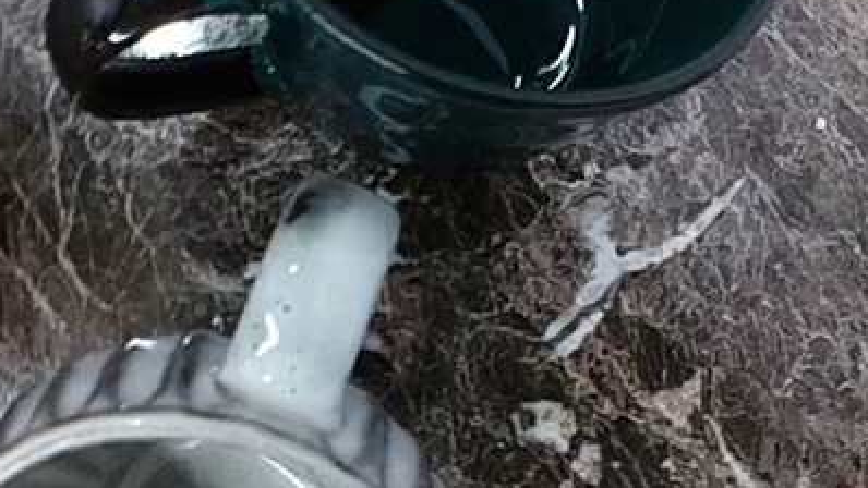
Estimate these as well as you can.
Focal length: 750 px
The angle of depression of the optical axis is 80°.
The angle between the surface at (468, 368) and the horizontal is 0°.
